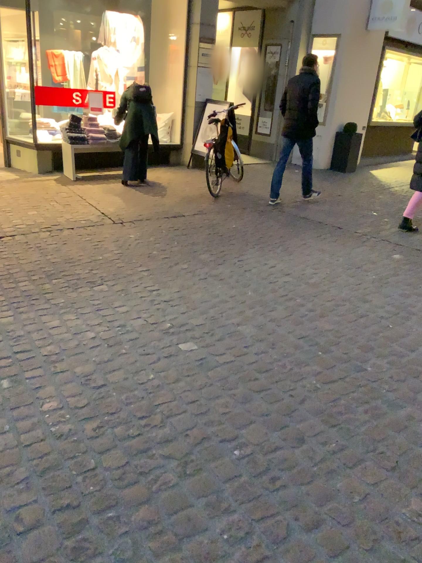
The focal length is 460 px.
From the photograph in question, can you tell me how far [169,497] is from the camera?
1.55 metres

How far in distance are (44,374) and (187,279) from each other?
1.50m

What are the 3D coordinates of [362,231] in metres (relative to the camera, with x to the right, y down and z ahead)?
(1.62, -0.47, 4.93)

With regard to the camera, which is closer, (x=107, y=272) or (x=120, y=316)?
(x=120, y=316)

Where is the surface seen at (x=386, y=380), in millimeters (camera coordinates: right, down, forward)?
(867, 516, 2281)

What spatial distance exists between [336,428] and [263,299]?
1389 millimetres

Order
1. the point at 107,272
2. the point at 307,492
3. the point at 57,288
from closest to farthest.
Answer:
the point at 307,492 → the point at 57,288 → the point at 107,272

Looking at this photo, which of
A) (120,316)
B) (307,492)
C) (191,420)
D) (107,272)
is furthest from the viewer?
(107,272)

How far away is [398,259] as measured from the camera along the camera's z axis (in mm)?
4062

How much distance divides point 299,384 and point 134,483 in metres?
0.95

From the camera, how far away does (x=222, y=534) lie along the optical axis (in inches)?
56.5

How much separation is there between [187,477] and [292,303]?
1731mm

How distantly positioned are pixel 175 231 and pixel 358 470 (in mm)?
3421

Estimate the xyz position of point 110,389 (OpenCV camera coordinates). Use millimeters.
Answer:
(-463, 525, 2145)

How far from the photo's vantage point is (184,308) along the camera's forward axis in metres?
3.04

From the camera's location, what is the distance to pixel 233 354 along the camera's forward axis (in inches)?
98.1

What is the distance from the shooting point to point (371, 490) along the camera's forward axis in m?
1.61

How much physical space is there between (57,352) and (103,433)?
751 millimetres

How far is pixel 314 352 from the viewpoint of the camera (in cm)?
254

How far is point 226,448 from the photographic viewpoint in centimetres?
178

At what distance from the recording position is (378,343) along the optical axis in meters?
2.65

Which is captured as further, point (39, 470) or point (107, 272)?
point (107, 272)
